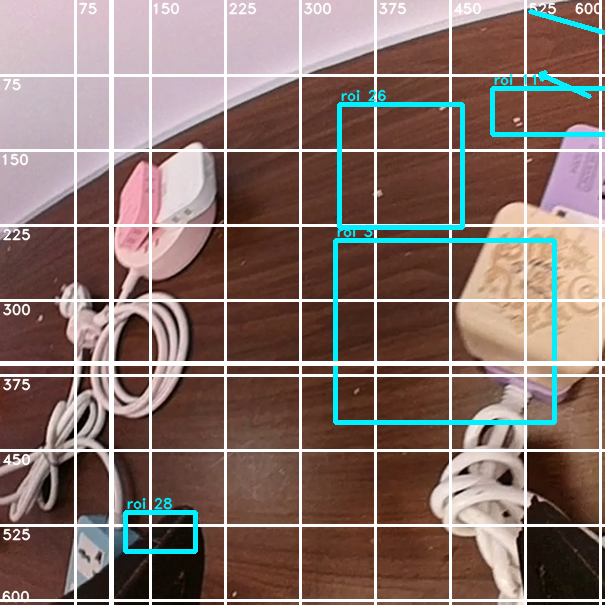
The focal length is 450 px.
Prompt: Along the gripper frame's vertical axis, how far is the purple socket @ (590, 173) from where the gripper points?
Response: 6.0 centimeters up

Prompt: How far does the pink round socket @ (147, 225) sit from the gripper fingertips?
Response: ~30.4 centimeters

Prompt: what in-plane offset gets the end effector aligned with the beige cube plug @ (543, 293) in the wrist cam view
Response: 6.6 centimeters right / 2.6 centimeters up

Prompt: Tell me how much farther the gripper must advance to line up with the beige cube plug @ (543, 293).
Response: ~7.8 centimeters

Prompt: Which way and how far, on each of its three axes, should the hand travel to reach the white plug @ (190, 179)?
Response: 12.8 centimeters left / 3.8 centimeters up / 26.9 centimeters forward

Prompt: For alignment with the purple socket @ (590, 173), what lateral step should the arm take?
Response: 13.1 centimeters right

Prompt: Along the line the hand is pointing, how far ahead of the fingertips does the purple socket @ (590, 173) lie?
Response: ~16.9 centimeters

